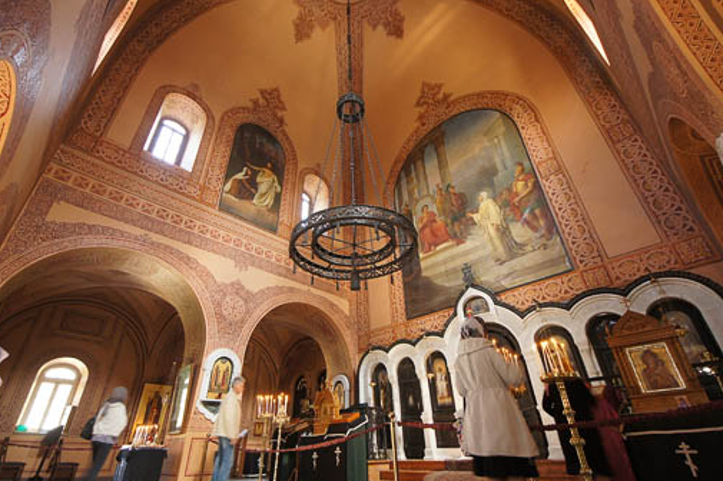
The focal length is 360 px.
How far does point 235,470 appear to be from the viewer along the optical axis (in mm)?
11736

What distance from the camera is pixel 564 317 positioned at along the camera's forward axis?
679 cm

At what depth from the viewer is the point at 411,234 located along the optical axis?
5.34m

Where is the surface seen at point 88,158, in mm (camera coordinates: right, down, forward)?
(-5182, -1559, 6721)

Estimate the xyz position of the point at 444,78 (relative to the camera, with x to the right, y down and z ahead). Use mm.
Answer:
(2430, -4783, 10594)

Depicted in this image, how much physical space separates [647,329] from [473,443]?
433cm

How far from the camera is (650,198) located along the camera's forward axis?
21.4 feet

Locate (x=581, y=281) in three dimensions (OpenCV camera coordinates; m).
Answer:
(4.18, 0.77, 6.90)

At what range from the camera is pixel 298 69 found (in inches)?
416

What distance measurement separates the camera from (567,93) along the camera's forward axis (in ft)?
26.9

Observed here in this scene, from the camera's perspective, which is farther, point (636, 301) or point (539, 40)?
point (539, 40)

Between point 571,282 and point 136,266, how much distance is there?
8.62m

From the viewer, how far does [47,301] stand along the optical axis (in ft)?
36.2

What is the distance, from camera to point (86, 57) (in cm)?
468

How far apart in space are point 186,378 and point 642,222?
29.6 ft

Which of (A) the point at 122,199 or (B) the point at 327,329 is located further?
(B) the point at 327,329

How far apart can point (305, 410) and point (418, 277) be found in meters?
6.72

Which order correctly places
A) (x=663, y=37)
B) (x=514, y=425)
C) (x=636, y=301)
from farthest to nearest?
1. (x=636, y=301)
2. (x=663, y=37)
3. (x=514, y=425)

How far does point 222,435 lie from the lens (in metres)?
5.05

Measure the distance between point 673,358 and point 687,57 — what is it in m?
3.86

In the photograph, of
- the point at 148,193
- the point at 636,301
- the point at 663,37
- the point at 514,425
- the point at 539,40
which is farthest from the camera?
the point at 539,40

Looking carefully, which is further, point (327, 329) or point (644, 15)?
point (327, 329)

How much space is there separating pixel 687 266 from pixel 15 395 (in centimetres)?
1606
